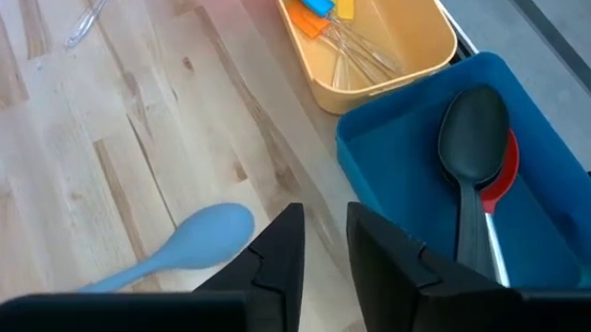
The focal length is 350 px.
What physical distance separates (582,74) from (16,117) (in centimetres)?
187.3

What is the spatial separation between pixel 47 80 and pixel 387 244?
0.446 m

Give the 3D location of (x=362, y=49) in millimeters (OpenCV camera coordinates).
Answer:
(79, -136, 407)

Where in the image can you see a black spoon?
(471, 153)

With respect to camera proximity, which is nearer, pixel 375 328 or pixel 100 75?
pixel 375 328

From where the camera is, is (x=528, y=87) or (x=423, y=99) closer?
(x=423, y=99)

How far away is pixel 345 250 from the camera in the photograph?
13.66 inches

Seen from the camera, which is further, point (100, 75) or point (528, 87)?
point (528, 87)

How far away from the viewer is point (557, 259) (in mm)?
346

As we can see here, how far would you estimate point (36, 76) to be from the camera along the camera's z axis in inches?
15.36

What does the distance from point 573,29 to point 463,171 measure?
169.3 centimetres

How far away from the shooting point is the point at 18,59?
39.6cm

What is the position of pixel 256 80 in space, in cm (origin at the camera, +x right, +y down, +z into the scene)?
(-4.4, -9.7, 39.8)

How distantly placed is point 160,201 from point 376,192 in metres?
0.222

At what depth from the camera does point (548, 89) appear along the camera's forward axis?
1.409m

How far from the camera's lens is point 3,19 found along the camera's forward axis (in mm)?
410

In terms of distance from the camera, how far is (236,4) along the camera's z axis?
426 mm

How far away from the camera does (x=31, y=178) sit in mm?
357
